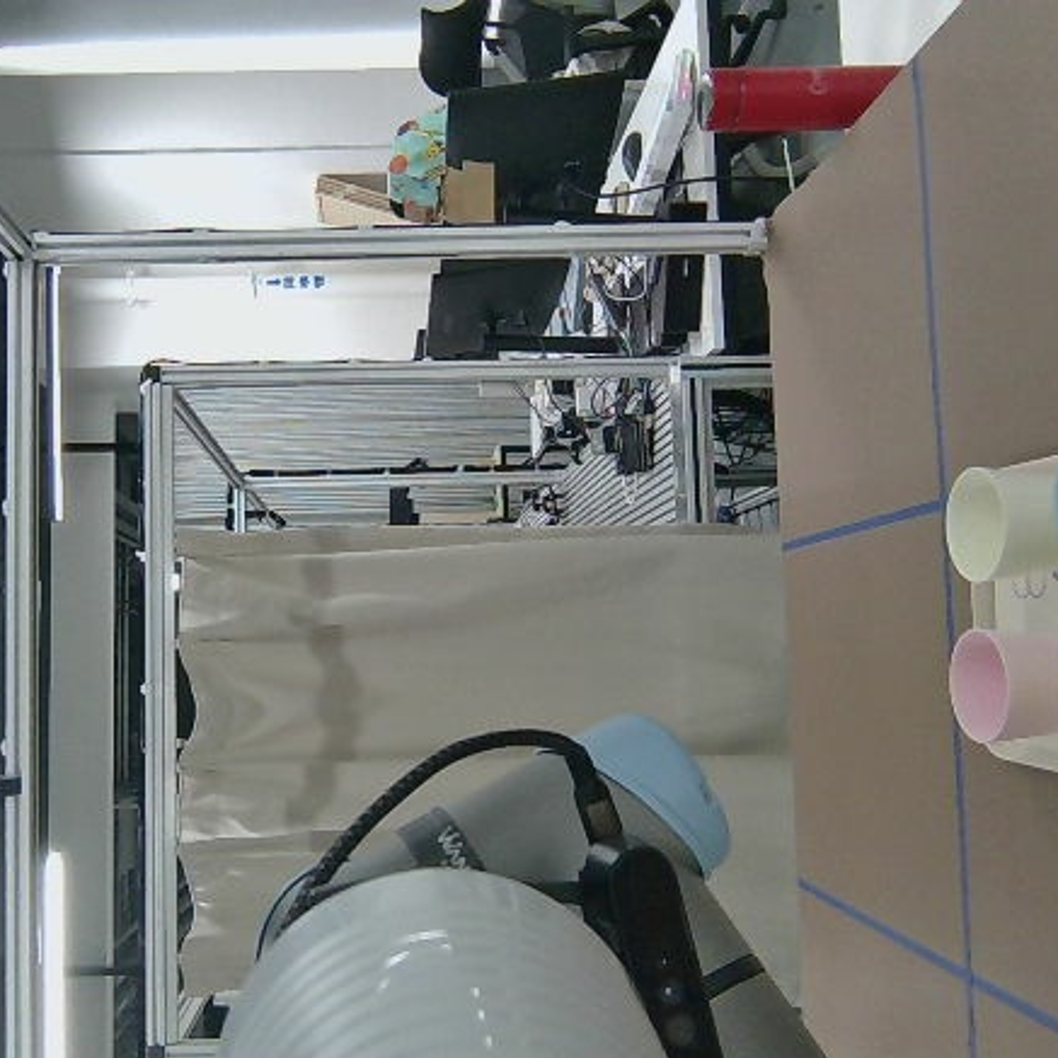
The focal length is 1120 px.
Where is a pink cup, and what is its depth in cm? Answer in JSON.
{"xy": [1005, 676], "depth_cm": 70.4}
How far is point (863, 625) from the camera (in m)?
1.118
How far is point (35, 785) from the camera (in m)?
1.313
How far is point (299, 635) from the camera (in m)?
1.901
